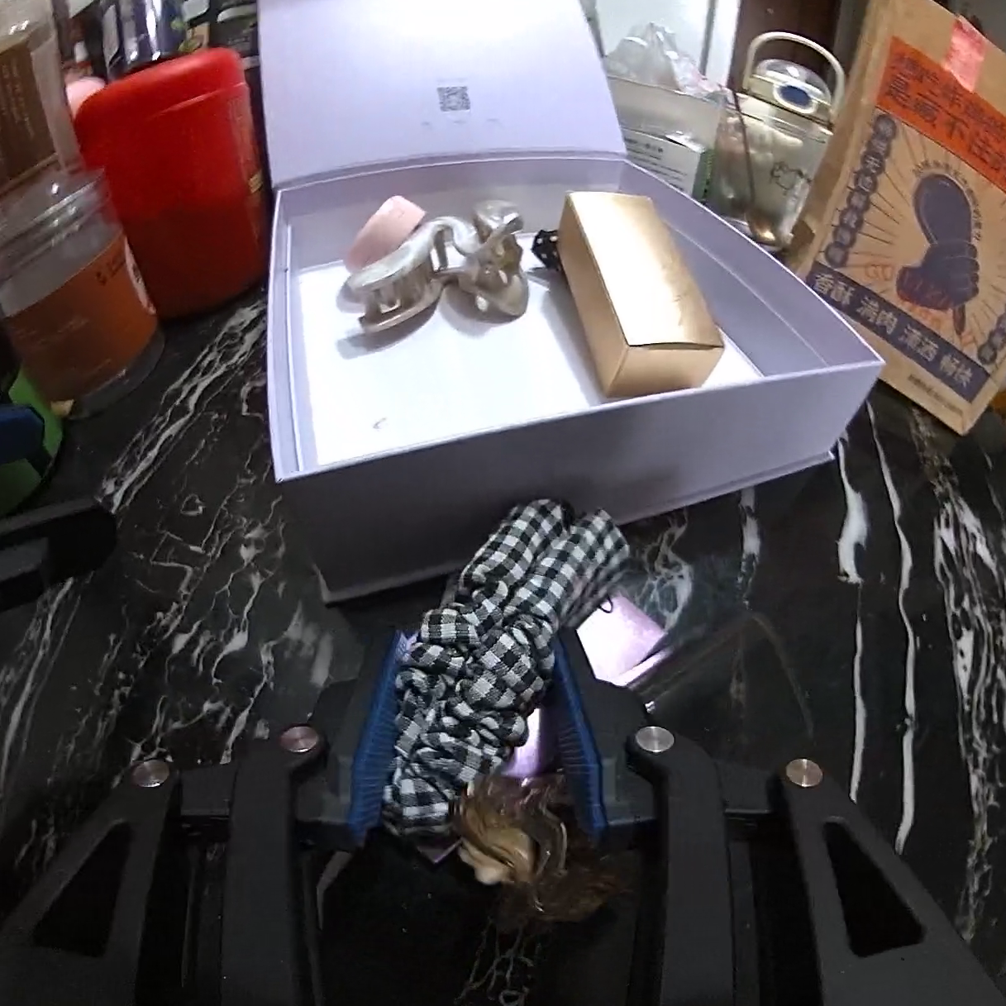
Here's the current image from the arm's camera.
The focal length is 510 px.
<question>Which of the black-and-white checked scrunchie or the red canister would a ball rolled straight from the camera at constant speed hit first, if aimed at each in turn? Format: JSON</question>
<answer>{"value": "the black-and-white checked scrunchie"}</answer>
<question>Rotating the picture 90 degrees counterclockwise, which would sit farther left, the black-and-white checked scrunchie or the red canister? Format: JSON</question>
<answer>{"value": "the red canister"}</answer>
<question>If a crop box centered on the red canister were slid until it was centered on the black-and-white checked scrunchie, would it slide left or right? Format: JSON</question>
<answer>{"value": "right"}</answer>
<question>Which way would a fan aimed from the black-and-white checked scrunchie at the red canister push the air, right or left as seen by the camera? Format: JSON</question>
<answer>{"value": "left"}</answer>
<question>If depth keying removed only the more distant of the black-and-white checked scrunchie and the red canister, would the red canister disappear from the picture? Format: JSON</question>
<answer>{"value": "yes"}</answer>
